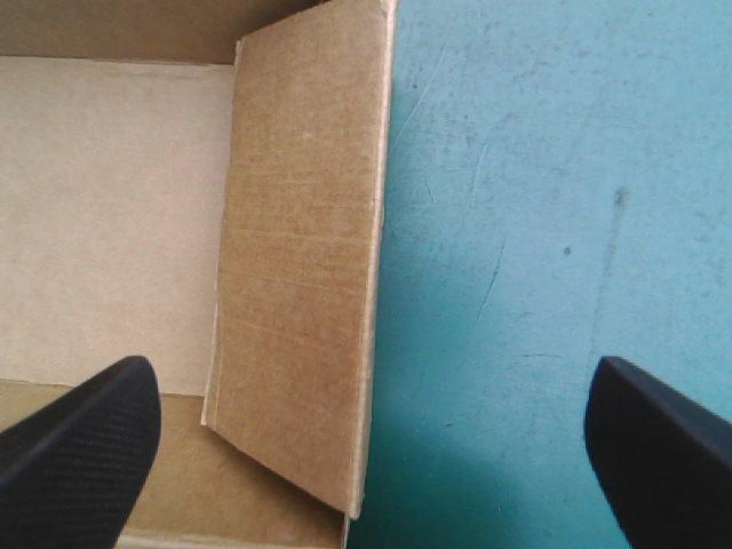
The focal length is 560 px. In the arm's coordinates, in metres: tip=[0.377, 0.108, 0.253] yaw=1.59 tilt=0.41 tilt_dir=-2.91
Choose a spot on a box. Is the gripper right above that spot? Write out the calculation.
Box: pixel (191, 205)
Going straight down, the gripper lands at: (396, 322)
Offset right in the picture ≈ -0.111 m
Offset up in the picture ≈ 0.061 m
Picture right, in the arm's axes = (cos(yaw), sin(yaw)) = (cos(1.59), sin(1.59)) = (-0.019, 1.000)
Picture up, in the arm's axes = (-sin(yaw), cos(yaw)) = (-1.000, -0.019)
Move = offset right × picture right + offset up × picture up = -0.111 × (-0.019, 1.000) + 0.061 × (-1.000, -0.019) = (-0.059, -0.112) m
New position = tip + move = (0.377, 0.108) + (-0.059, -0.112) = (0.318, -0.004) m
Distance to move = √((-0.059)² + (-0.112)²) = 0.127 m
Lined up (within 0.02 m)? 0.127 ≥ 0.02, so no
